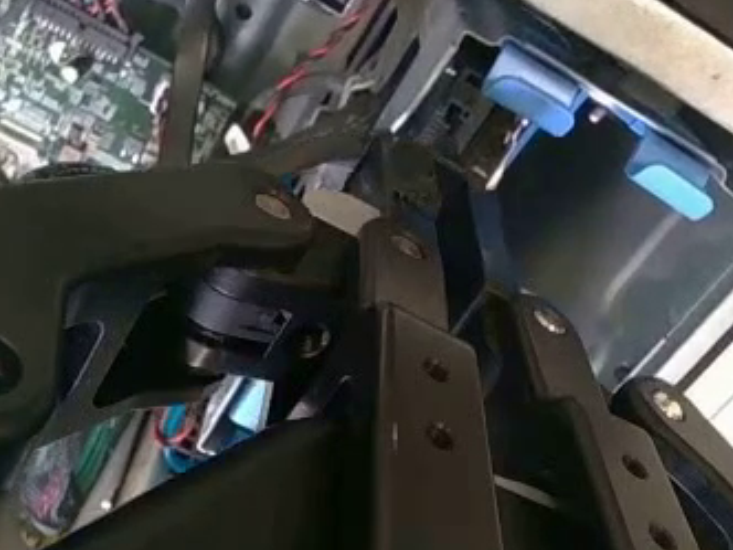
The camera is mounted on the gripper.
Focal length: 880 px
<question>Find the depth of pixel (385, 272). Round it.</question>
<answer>4 inches</answer>
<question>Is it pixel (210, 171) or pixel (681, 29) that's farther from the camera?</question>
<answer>pixel (681, 29)</answer>
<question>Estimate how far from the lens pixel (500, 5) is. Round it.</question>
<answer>6 inches</answer>
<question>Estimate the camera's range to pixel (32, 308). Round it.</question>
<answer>3 inches</answer>
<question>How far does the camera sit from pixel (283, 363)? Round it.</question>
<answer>4 inches</answer>
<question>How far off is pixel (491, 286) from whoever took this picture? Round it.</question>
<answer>5 inches</answer>
